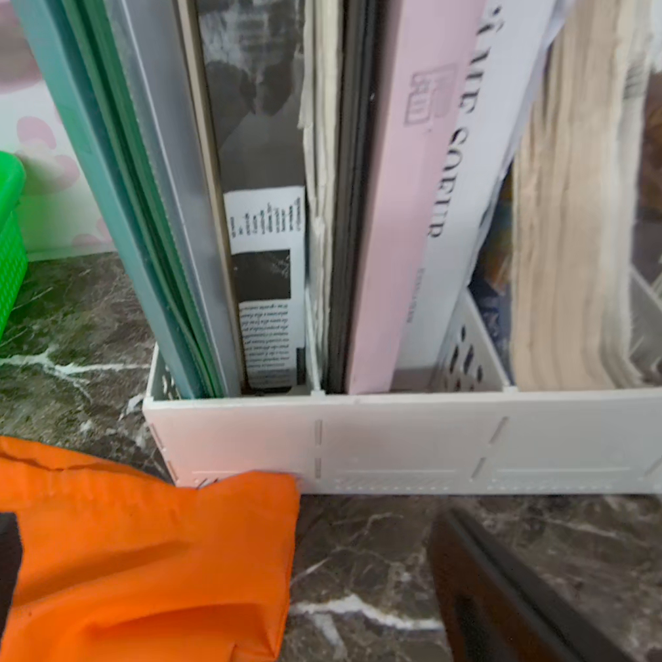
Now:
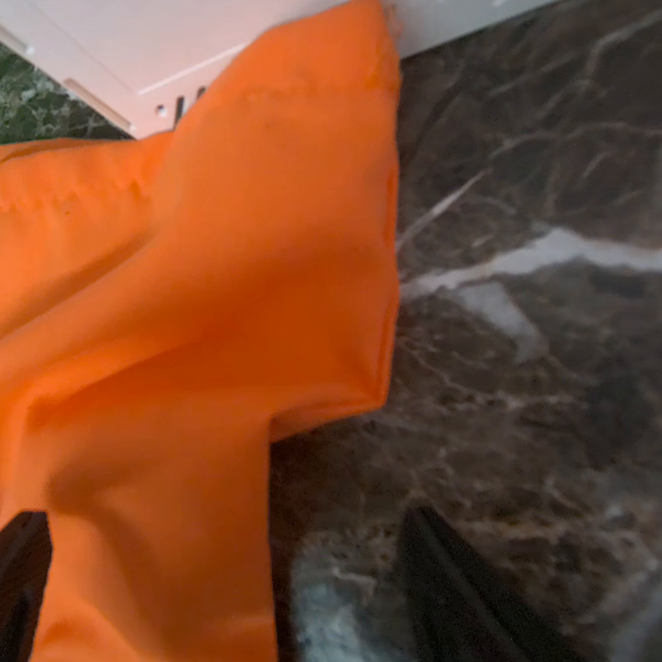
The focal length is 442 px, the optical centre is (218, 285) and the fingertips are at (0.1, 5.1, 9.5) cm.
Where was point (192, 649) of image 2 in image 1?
out of view
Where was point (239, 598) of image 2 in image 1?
out of view
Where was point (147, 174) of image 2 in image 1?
[181, 508]
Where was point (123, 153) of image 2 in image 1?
[168, 491]
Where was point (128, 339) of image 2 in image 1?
[157, 598]
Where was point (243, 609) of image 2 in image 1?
out of view
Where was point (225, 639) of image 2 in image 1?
out of view
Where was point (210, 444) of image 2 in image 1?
out of view
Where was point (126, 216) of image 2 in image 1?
[165, 528]
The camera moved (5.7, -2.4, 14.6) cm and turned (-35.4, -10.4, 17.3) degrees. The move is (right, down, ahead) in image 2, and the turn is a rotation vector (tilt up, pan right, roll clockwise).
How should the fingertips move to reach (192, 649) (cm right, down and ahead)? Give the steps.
Match in image 1: out of view, so can't triangulate
Depth ≈ 10.0 cm
Right of the camera ≈ -0.6 cm
Down from the camera ≈ 7.7 cm
Offset = (right, down, depth) − fingertips = (-0.6, 7.7, 10.0) − (0.1, 5.1, 9.5) = (-0.7, 2.6, 0.5) cm
Is that point where the fingertips would close? no
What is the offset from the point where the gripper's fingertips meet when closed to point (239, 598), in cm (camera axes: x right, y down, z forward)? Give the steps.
Match in image 1: out of view, so can't triangulate
Depth ≈ 10.2 cm
Right of the camera ≈ 0.5 cm
Down from the camera ≈ 6.7 cm
Offset = (right, down, depth) − fingertips = (0.5, 6.7, 10.2) − (0.1, 5.1, 9.5) = (0.4, 1.6, 0.7) cm
Is that point where the fingertips would close? no
